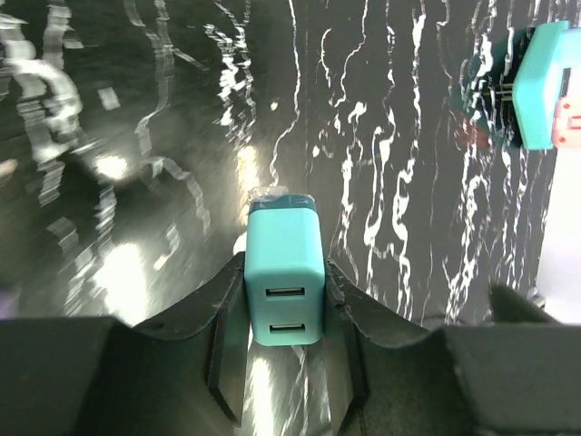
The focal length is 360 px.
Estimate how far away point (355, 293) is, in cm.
10.1
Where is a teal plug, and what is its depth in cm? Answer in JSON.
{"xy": [285, 259], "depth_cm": 11.1}
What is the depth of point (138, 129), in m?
0.194
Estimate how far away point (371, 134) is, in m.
0.302
